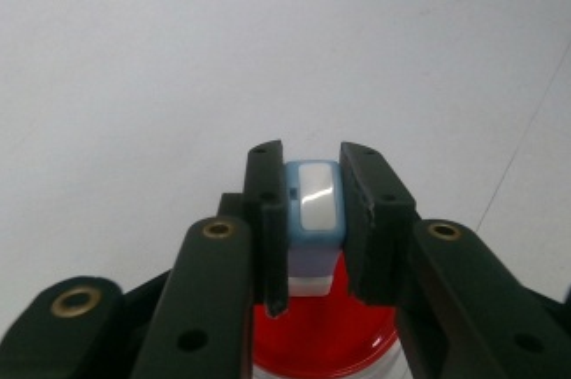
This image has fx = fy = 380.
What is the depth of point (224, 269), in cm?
6.8
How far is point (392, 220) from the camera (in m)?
0.084
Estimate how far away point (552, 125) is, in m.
0.198
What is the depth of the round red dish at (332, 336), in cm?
12.2
